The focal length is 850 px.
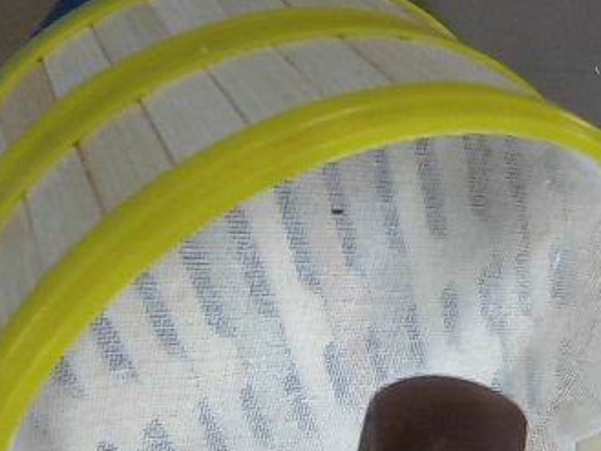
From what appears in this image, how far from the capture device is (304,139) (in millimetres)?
178

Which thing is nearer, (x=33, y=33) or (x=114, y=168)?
(x=114, y=168)

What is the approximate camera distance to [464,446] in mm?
146

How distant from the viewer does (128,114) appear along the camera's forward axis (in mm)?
208

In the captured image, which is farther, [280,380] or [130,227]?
[280,380]

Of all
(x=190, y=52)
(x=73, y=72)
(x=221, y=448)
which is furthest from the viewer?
(x=221, y=448)

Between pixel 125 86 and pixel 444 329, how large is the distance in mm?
128

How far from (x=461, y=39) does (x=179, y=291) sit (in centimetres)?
16.2

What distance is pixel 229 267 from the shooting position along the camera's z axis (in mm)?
228

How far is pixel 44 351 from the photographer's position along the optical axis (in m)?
0.177

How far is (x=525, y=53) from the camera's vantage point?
337 mm

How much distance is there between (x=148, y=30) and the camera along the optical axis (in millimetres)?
241

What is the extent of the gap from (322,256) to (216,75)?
2.39 inches

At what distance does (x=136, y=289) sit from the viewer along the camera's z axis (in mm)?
219

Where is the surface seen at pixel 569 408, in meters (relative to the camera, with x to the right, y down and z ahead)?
(0.098, 0.067, 0.304)

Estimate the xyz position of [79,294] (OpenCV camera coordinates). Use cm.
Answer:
(-4.4, 1.4, 17.5)

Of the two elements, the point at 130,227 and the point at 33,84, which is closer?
the point at 130,227

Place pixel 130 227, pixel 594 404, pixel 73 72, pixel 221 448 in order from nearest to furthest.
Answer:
pixel 130 227, pixel 73 72, pixel 221 448, pixel 594 404

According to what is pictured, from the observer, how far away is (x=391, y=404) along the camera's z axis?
6.16 inches

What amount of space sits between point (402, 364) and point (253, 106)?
11.8 cm

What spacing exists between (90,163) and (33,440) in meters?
0.079

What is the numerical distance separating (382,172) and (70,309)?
9.4cm

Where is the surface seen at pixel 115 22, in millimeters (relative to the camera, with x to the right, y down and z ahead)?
(-53, -59, 253)
